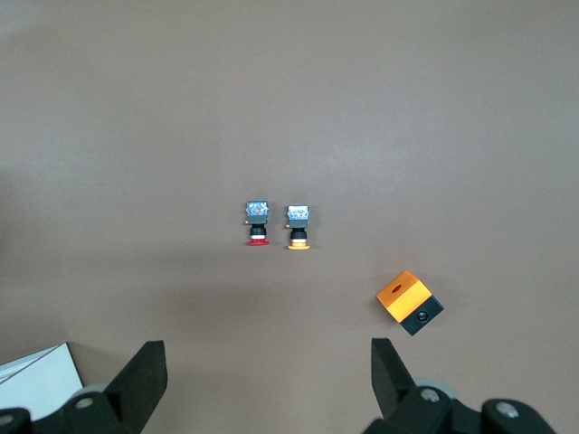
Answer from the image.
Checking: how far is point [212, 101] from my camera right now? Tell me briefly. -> Close to 62.0 cm.
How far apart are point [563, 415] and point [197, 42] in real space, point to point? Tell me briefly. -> approx 96.4 cm
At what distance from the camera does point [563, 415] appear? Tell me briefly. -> Close to 65.9 cm.
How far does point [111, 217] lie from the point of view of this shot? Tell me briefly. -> I'd estimate 63.7 cm.
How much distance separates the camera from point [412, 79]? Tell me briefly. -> It's about 61.3 cm away.
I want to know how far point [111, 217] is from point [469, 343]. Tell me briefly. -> 70.2 cm or so.
